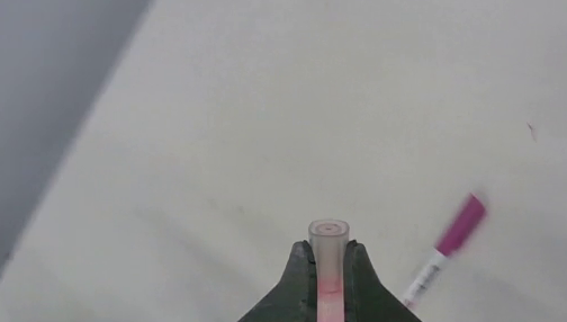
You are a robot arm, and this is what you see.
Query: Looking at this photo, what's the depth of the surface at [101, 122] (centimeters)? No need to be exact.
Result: 59
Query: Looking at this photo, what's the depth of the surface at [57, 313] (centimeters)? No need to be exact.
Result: 50
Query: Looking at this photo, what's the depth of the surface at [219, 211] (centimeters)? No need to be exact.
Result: 43
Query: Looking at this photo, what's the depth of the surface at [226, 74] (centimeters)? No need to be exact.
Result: 49
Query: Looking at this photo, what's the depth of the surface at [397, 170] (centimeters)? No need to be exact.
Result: 34
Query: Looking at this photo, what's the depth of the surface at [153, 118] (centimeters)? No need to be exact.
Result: 53
